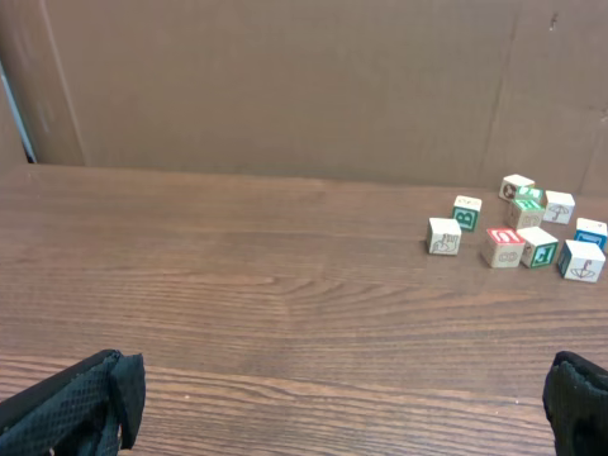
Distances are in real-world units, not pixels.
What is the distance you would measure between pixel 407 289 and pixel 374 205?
0.583 feet

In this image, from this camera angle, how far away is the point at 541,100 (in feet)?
1.70

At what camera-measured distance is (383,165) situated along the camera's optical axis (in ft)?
1.97

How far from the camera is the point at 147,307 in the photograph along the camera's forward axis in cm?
37.2

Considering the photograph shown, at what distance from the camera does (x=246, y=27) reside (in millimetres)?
541

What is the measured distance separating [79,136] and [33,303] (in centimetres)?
38.9

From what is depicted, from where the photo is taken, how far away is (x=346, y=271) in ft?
1.36

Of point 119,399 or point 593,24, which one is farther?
point 593,24

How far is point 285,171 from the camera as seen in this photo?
63.4 centimetres

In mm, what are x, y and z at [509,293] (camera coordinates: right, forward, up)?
(196, 380, -62)

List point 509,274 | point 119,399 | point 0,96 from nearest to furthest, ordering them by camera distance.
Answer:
point 119,399, point 509,274, point 0,96

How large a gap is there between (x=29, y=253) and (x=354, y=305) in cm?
34.7

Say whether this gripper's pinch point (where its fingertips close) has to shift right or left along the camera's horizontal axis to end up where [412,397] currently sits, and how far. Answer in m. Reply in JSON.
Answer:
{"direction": "right", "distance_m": 0.072}

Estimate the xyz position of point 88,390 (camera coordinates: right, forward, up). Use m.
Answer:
(-0.042, 0.082, -0.032)

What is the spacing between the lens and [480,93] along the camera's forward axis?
0.53 meters

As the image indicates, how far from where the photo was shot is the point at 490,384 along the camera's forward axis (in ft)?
0.95

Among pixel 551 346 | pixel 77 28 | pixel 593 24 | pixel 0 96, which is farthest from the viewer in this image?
pixel 0 96

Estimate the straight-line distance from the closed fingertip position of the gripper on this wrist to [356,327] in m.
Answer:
0.26

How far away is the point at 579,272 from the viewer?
15.32 inches

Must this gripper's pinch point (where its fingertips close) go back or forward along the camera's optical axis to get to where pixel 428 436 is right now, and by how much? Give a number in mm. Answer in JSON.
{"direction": "forward", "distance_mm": 162}

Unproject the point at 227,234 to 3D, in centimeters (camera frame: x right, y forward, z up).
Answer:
(-8.7, 47.9, -0.8)

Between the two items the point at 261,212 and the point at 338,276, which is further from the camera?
the point at 261,212

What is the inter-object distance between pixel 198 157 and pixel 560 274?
0.52m

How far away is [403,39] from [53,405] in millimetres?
541

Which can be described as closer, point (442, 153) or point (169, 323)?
point (169, 323)

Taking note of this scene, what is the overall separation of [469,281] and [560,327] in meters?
0.09

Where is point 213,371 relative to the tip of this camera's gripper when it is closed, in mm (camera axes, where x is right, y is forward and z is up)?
(-71, 213, -72)
